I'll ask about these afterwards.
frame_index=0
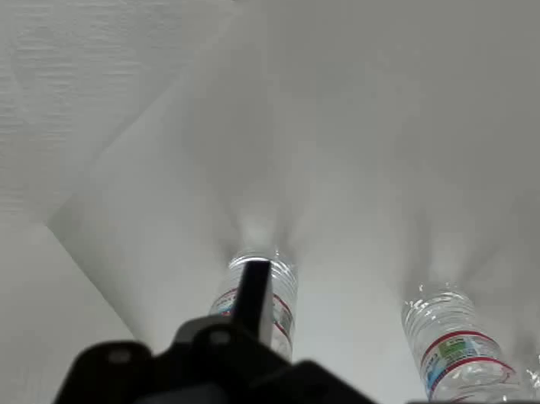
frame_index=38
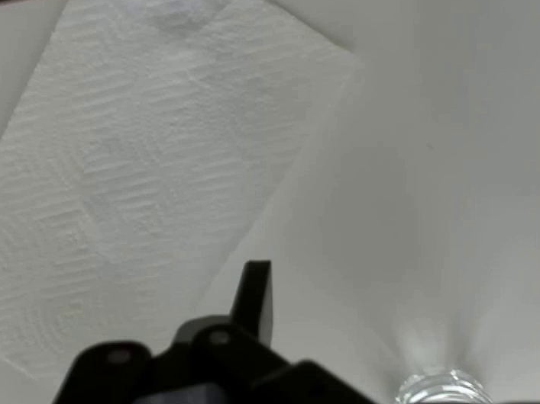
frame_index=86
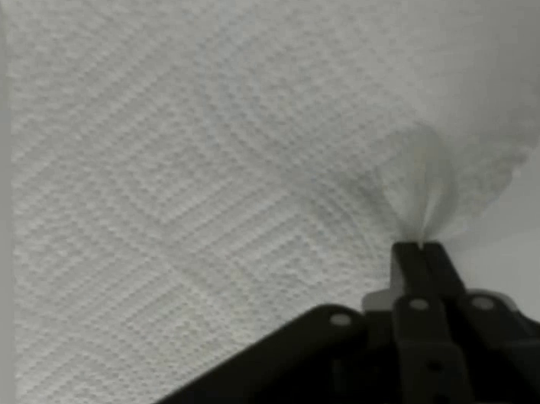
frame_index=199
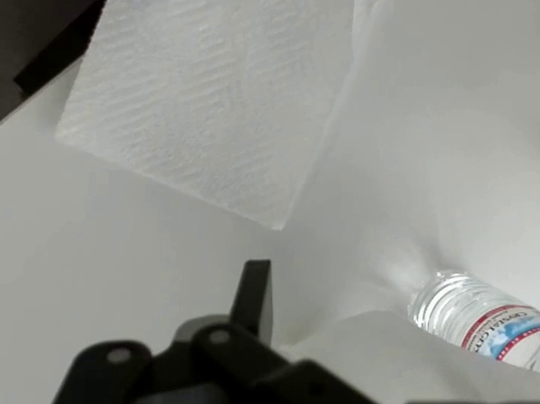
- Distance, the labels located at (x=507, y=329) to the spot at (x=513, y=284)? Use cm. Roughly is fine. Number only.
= 12
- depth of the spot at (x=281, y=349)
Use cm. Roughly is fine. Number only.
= 39
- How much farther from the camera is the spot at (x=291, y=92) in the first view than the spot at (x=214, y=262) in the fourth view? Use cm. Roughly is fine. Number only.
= 7
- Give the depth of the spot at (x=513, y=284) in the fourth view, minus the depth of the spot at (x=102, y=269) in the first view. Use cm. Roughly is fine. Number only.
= -10
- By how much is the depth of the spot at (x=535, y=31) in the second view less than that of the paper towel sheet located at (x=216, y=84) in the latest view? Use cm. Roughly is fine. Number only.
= 7
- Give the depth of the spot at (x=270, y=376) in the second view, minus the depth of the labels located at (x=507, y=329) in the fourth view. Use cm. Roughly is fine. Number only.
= -21
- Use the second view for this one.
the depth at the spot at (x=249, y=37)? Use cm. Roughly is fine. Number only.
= 32
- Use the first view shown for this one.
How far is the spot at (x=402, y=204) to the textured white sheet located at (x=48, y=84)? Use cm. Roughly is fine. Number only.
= 30
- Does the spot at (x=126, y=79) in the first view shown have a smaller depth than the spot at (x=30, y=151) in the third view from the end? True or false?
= false
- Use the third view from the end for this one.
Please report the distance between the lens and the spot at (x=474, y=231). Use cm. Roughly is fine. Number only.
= 33
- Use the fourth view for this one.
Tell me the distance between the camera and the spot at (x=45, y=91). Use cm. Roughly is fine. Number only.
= 36
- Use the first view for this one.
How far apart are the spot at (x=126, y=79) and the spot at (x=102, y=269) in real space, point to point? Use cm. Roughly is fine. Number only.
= 17
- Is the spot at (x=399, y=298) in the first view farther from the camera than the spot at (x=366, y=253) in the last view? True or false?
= true
